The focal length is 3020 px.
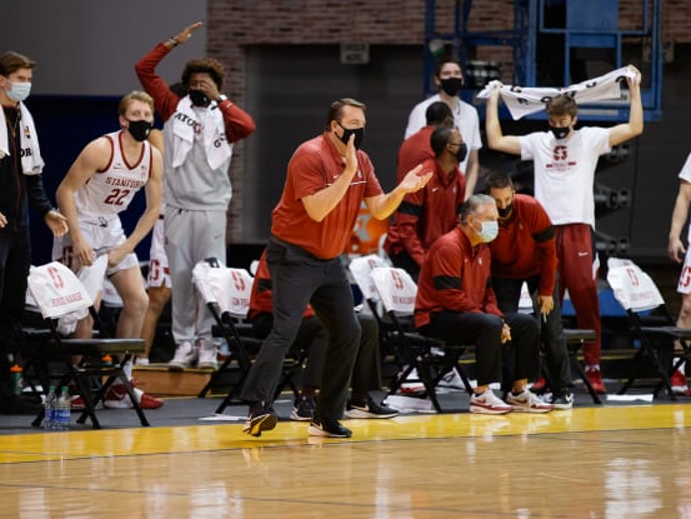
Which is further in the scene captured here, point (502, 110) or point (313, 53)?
point (313, 53)

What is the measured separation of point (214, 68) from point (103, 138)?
1.96m

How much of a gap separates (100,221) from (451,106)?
4.98m

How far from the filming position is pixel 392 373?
23342 mm

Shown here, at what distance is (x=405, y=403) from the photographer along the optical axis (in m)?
19.9

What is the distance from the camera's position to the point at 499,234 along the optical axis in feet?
66.2

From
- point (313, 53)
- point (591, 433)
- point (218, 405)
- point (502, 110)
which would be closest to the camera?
point (591, 433)

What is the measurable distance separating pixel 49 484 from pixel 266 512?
1.74 meters

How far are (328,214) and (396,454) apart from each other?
1.53 meters

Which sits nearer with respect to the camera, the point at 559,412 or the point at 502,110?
the point at 559,412

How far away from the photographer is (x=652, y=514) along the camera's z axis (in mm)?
10793

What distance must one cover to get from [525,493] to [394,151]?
2429 centimetres

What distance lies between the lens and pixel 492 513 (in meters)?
10.9

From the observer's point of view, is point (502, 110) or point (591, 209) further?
point (502, 110)

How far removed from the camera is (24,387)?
22.3 meters

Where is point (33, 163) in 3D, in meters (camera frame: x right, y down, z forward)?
(-1.92, -0.59, 18.53)

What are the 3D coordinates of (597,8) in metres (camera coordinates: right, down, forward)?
(2.26, -2.25, 27.01)

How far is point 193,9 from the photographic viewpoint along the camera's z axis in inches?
1374

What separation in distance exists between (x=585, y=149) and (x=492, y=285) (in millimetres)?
2158

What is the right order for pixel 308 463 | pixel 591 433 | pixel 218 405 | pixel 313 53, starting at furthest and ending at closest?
1. pixel 313 53
2. pixel 218 405
3. pixel 591 433
4. pixel 308 463

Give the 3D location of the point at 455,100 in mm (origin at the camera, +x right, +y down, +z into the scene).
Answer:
(866, -1249, 23745)

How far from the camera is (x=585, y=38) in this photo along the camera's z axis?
27.0 meters

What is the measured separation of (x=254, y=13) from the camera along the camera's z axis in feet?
118
